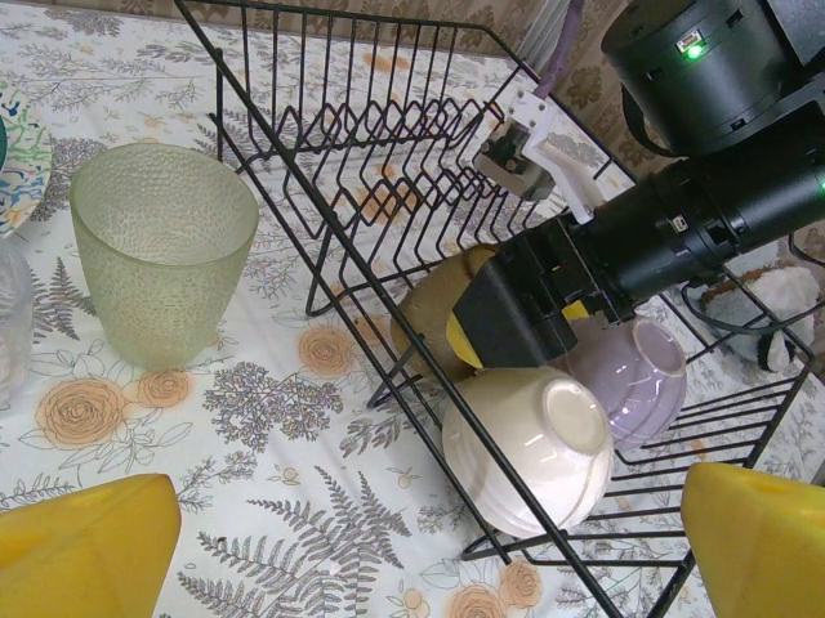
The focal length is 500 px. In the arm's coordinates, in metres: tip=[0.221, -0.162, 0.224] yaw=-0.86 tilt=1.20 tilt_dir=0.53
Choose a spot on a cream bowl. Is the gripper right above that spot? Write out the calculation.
Cream bowl: pixel (529, 444)
Spot straight below the gripper: below the picture
Offset right in the picture: about 0.126 m
Offset up in the picture: about 0.092 m
Picture right, in the arm's axes = (cos(yaw), sin(yaw)) = (cos(-0.86), sin(-0.86)) = (0.652, -0.758)
Picture up, in the arm's axes = (-sin(yaw), cos(yaw)) = (0.758, 0.652)
Move = offset right * picture right + offset up * picture up = 0.126 * (0.652, -0.758) + 0.092 * (0.758, 0.652) = (0.152, -0.036) m
Goal = tip + move = (0.221, -0.162) + (0.152, -0.036) = (0.373, -0.198) m
Distance to move = sqrt(0.152^2 + (-0.036)^2) = 0.156 m
Lined up (within 0.02 m)? 0.156 >= 0.02, so no
